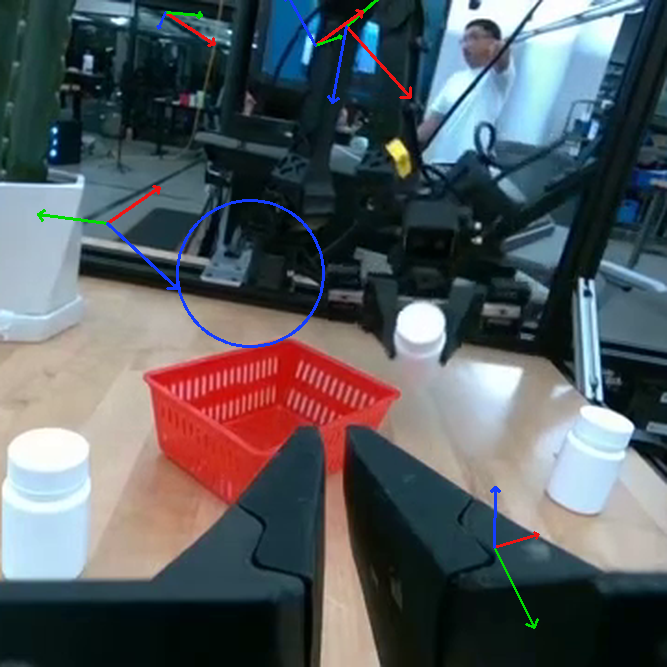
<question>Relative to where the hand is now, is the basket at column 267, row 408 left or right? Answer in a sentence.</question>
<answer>Compared with the jaws, the basket at column 267, row 408 is off to the left.</answer>
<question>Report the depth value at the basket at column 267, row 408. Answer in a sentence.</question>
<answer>The z-distance from the camera to the basket at column 267, row 408 is 49.5 cm.</answer>
